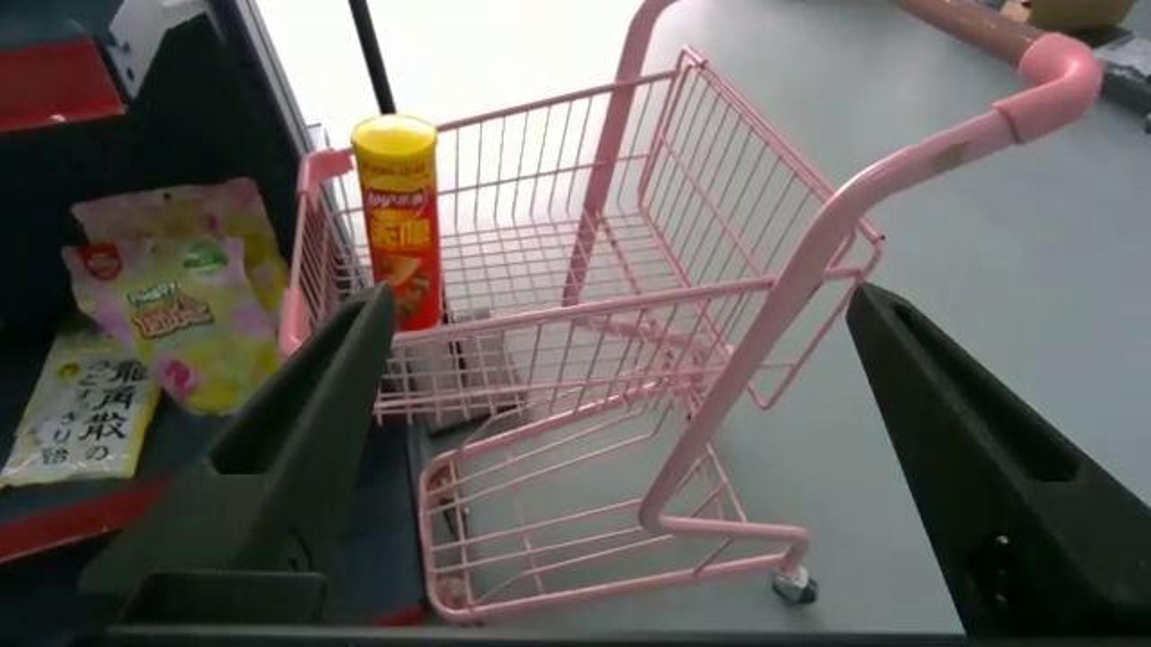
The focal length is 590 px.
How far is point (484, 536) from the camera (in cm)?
103.3
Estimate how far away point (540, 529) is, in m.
1.06
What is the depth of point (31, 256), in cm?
70.2
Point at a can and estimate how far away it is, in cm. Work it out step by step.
Pixel: (392, 137)
Endpoints: (365, 224), (437, 221)
Apparent span = sqrt((437 - 365)**2 + (224 - 221)**2) = 72 px
True span ~ 6.2 cm
Distance from the camera = focal length * true span / apparent span = 590 * 6.2 / 72 = 50.8 cm
